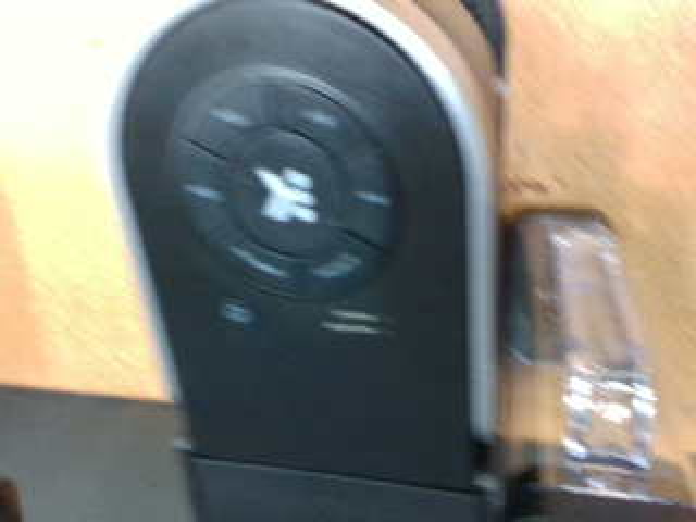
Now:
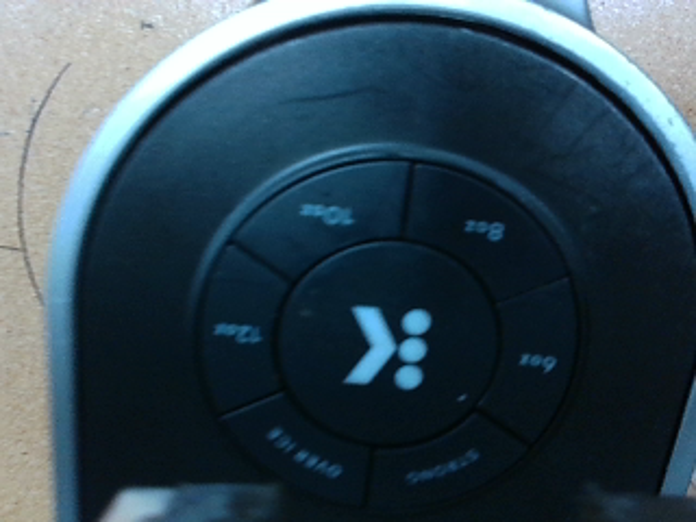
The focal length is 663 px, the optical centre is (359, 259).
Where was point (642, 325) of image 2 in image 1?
[428, 171]
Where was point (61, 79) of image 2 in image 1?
hidden
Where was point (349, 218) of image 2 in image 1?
[251, 122]
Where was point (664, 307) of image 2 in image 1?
[438, 159]
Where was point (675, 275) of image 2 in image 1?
[440, 138]
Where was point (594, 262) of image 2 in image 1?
[390, 134]
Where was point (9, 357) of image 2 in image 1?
hidden
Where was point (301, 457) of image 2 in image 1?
[250, 265]
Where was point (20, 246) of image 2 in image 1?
hidden
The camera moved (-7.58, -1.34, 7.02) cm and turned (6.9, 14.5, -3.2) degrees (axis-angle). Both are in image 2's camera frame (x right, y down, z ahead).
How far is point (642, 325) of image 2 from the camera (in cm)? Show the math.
Match in image 1: (428, 171)
Lens distortion: small
Corrected for the turn = (428, 171) rotated by (-6.9, -14.5, 3.2) degrees = (262, 251)
Parallax in x = 262 - 642 = -380 px
Pixels from centre = 262 - 359 = -97 px
Depth = (focal length * move right - pixels from centre * move ahead) / parallax = (663 * (-7.58) - (-97) * 7.02) / (-380) = (-5025.54 - (-680.94)) / (-380) = -4344.6 / (-380) = 11.4 cm
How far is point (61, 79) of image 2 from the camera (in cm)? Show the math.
Match in image 1: hidden, so can't triangulate
Depth ≈ 40.6 cm
